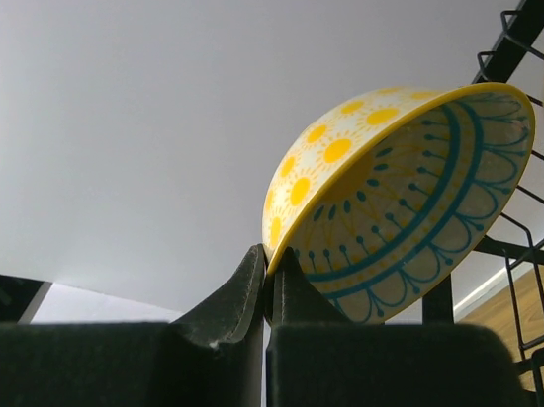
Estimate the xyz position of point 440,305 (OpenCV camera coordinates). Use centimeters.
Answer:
(9.4, 5.7, 21.1)

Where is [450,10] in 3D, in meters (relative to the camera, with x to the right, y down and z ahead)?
(0.148, -0.160, 0.313)

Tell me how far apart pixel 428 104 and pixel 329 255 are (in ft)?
0.325

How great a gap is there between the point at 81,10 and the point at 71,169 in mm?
296

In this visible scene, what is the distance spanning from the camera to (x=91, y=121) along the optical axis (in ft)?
1.750

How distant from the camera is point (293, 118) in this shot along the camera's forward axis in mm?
440

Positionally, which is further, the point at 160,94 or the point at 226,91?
the point at 160,94

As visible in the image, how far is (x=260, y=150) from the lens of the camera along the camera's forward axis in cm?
49.4

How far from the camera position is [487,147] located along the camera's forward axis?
159mm

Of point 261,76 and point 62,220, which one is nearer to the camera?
point 261,76

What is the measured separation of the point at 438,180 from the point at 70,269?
967 mm

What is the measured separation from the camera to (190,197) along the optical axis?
2.003 ft

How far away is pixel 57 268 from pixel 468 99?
3.389ft

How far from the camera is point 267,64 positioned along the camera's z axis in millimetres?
396

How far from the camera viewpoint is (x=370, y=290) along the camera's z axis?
0.187 m

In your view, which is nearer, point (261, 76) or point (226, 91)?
point (261, 76)

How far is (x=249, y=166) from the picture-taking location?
52.1 centimetres

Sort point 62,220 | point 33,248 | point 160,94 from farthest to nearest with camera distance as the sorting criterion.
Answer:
point 33,248
point 62,220
point 160,94

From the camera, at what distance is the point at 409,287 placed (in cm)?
18.6

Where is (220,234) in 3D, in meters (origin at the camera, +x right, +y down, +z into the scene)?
(-0.089, 0.054, 0.673)

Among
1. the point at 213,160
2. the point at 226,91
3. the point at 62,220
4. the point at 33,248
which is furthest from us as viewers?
the point at 33,248

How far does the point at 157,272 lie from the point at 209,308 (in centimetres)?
80.6

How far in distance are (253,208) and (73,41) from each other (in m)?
0.312
